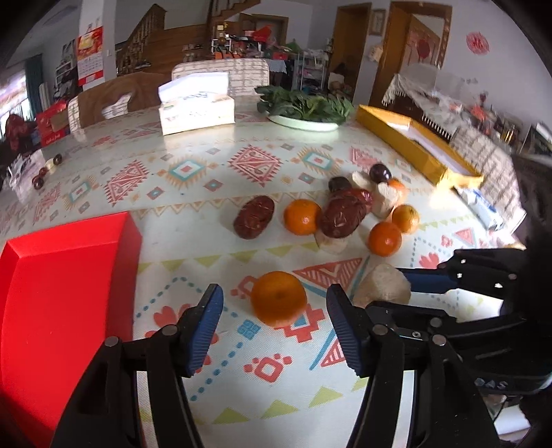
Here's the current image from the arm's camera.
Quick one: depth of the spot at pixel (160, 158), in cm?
27.0 cm
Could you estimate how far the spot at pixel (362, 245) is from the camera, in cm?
19.1 cm
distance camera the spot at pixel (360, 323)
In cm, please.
7.9 cm
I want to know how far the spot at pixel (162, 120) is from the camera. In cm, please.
29.3 cm
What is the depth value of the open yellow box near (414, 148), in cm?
32.0 cm
